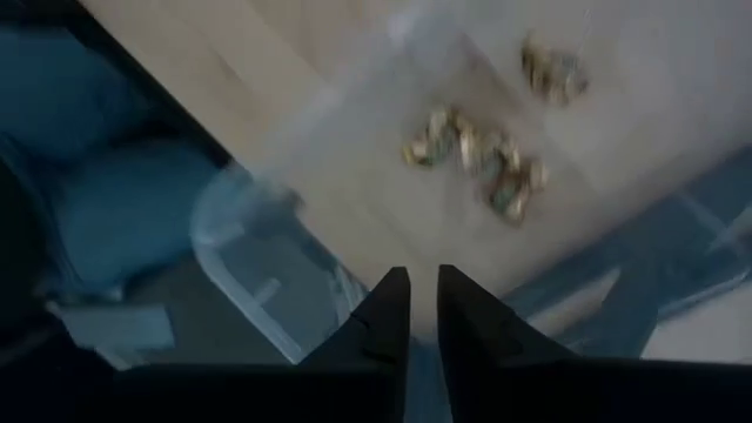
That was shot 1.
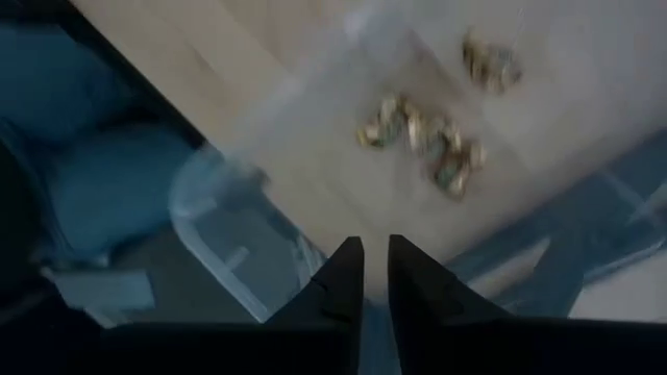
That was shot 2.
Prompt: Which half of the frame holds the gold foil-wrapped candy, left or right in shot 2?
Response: right

